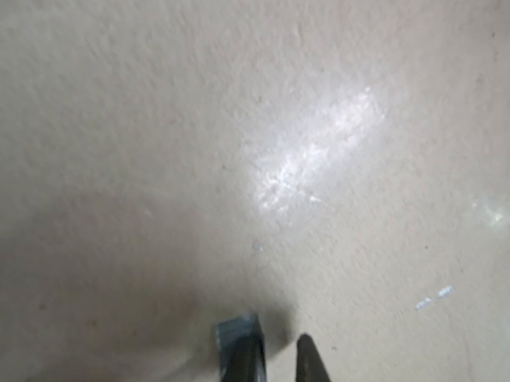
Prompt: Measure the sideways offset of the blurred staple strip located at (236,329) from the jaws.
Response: Left by 10 mm.

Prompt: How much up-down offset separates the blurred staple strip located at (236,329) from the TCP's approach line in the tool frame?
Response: Up by 7 mm.

